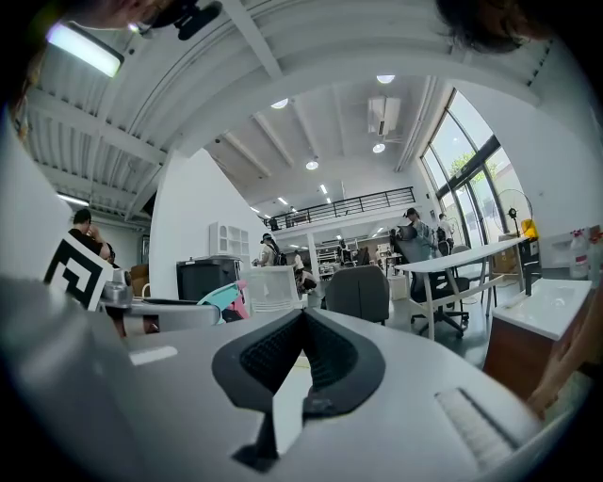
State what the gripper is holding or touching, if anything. A flat white piece is visible between the dark gripper fingers, but it isn't clear whether they are gripping it.
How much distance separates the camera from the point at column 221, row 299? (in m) In this image, the depth of the point at column 221, row 299 is roughly 0.17 m.
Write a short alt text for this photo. Fisheye view over a dark gripper in a bright, high-ceilinged workshop with desks, office chairs and several people.
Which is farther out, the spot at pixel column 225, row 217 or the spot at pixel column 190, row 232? Comparing how far the spot at pixel column 225, row 217 and the spot at pixel column 190, row 232 are from the camera, the farther is the spot at pixel column 225, row 217.
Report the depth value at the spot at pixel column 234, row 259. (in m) In this image, the depth of the spot at pixel column 234, row 259 is roughly 1.46 m.
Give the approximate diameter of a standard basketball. About 24 cm (9.5 inches)
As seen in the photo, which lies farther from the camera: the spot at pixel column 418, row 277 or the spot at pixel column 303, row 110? Of the spot at pixel column 418, row 277 and the spot at pixel column 303, row 110, the one farther from the camera is the spot at pixel column 303, row 110.
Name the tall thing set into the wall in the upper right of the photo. It is a tall window with dark frames.
